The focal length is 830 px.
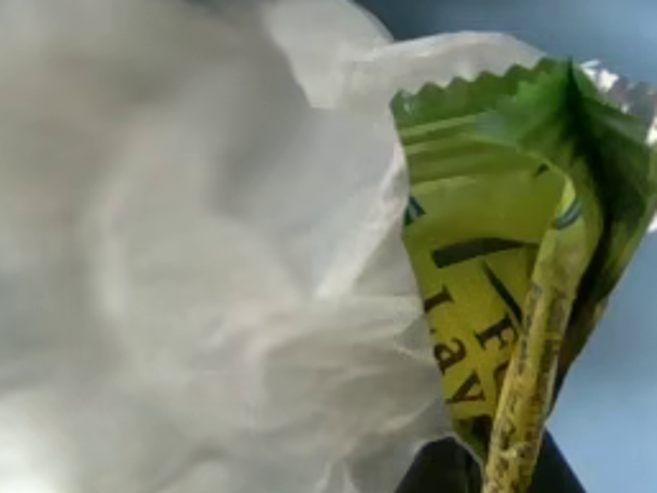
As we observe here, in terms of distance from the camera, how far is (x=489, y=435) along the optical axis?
0.08m

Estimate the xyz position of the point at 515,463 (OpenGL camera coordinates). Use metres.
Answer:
(0.018, -0.020, -0.078)

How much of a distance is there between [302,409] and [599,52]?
79 mm

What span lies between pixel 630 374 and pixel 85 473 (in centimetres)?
9.5

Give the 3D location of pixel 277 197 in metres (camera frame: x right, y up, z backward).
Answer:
(-0.008, 0.008, -0.141)

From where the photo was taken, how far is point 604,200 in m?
0.08

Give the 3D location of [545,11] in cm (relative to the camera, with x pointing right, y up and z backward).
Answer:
(3.9, 4.2, -14.1)

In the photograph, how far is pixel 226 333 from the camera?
142 millimetres

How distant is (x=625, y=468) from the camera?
0.15 metres

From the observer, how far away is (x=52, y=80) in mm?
157

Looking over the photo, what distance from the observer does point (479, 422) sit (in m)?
0.09

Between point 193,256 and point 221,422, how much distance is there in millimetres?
27

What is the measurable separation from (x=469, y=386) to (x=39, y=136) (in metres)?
0.10

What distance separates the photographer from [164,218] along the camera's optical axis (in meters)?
0.15

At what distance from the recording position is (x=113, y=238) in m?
0.15

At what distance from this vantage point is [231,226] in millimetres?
144
